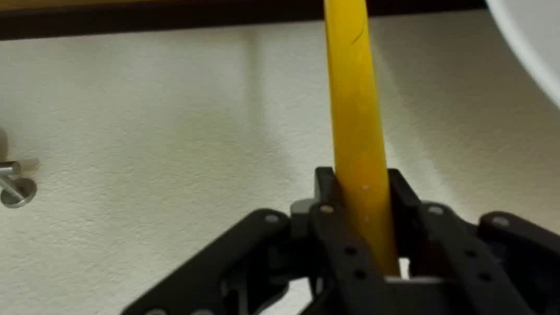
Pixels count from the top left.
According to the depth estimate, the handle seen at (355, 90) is 164 mm from the camera.
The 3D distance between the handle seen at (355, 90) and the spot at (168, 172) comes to 493 mm.
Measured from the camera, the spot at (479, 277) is 87 mm away.
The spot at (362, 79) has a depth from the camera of 166 mm.
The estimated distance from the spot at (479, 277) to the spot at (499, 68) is 735 mm.
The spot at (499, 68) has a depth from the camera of 697 mm.
